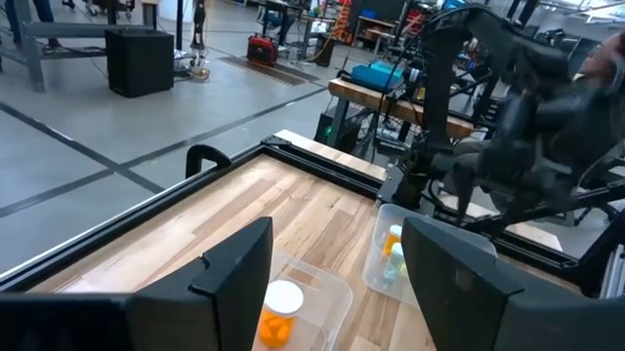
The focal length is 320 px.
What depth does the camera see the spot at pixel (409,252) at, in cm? 10.2
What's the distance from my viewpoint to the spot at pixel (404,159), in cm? 66.8
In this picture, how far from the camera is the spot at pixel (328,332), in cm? 40.6
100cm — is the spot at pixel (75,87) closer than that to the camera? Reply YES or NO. NO.
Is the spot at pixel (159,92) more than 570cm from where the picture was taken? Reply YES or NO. NO.
